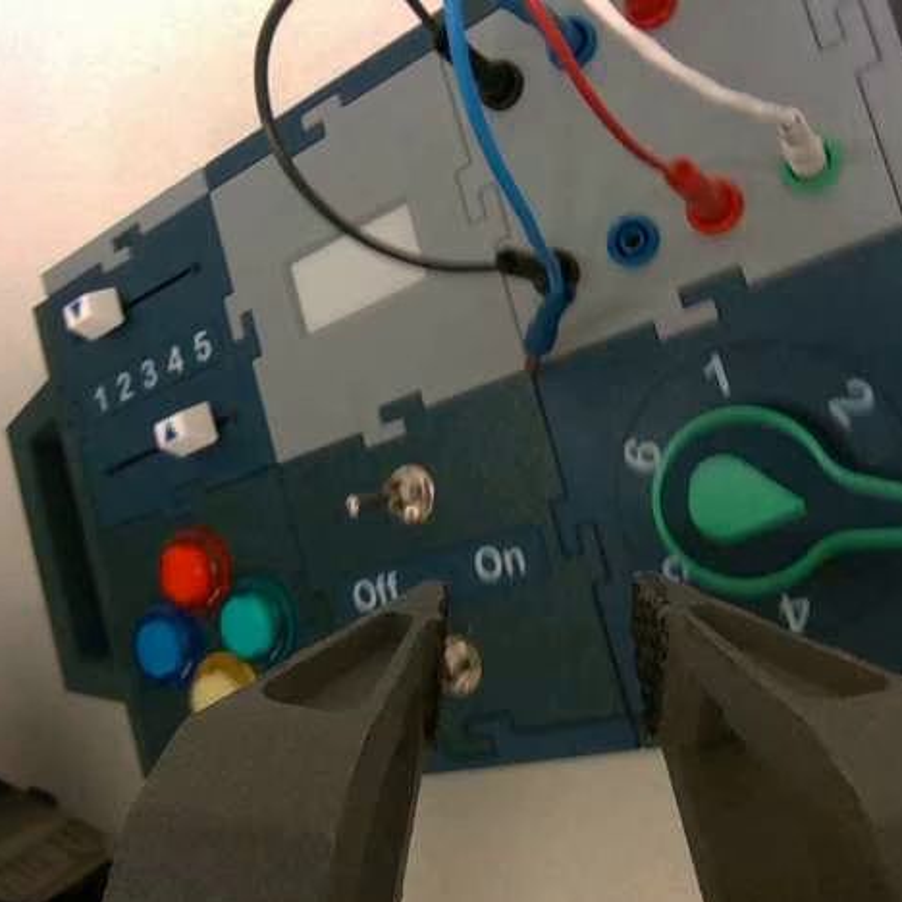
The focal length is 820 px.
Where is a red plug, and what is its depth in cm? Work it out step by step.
Position in the image: (712, 193)
Opposite edges: (672, 164), (733, 225)
Size in pixels = √((733 - 672)² + (225 - 164)²) = 86 px
Actual size ≈ 2.1 cm
Depth = focal length · actual size / size in pixels = 820 · 2.1 / 86 = 20.0 cm
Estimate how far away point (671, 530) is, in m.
0.194
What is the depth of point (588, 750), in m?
0.230
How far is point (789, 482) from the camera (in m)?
0.182
